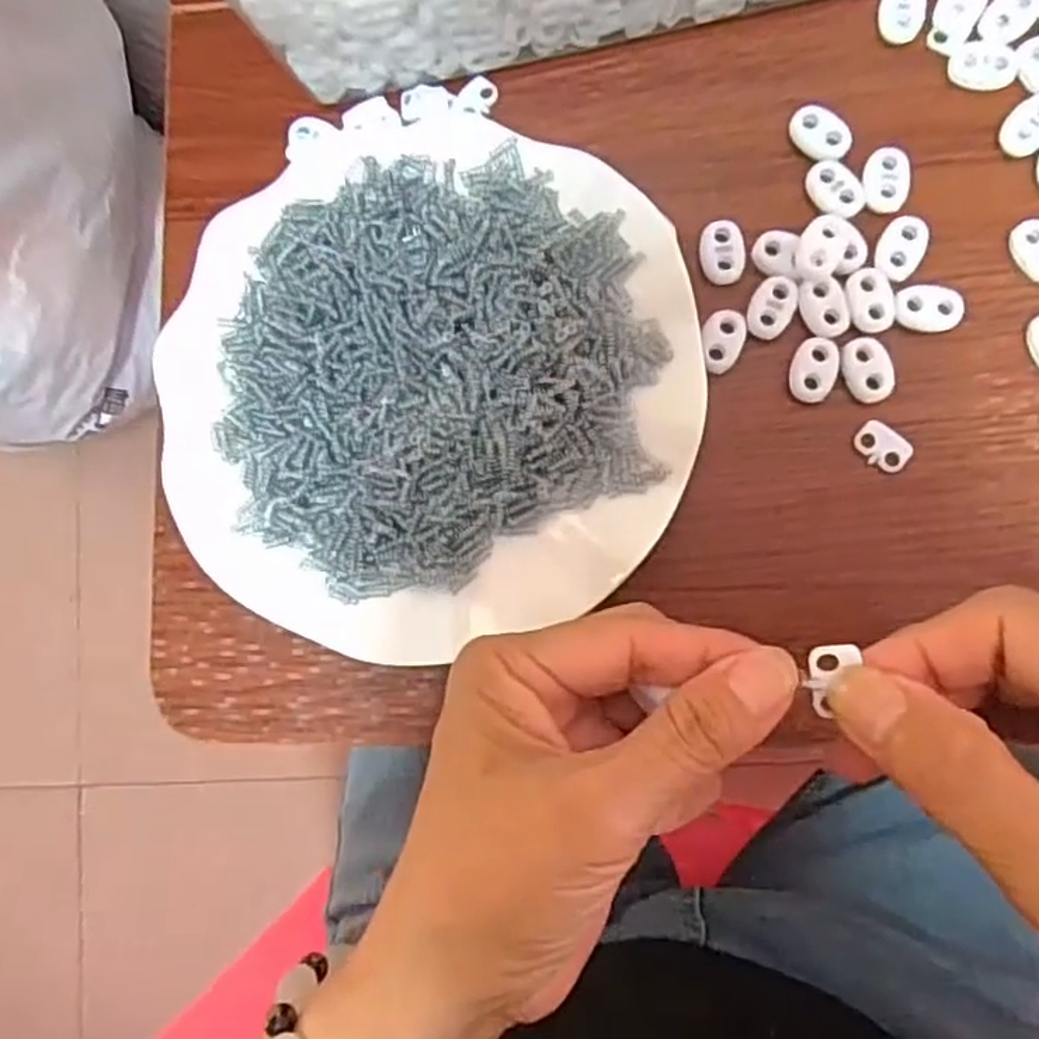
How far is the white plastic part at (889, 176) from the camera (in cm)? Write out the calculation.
Endpoints: (886, 147), (886, 214)
True span: about 2.4 cm
Apparent span = 214 - 147 = 67 px
Focal length: about 860 px
Depth = focal length * true span / apparent span = 860 * 2.4 / 67 = 30.8 cm
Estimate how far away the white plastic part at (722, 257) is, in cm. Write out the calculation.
Endpoints: (722, 220), (722, 286)
True span: about 2.4 cm
Apparent span = 286 - 220 = 66 px
Depth = focal length * true span / apparent span = 860 * 2.4 / 66 = 31.3 cm
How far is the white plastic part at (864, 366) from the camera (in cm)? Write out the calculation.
Endpoints: (868, 336), (868, 405)
True span: about 2.4 cm
Apparent span = 405 - 336 = 69 px
Depth = focal length * true span / apparent span = 860 * 2.4 / 69 = 29.9 cm
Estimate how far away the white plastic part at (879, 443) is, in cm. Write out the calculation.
Endpoints: (858, 430), (906, 466)
True span: about 2.1 cm
Apparent span = sqrt((906 - 858)^2 + (466 - 430)^2) = 60 px
Depth = focal length * true span / apparent span = 860 * 2.1 / 60 = 30.1 cm
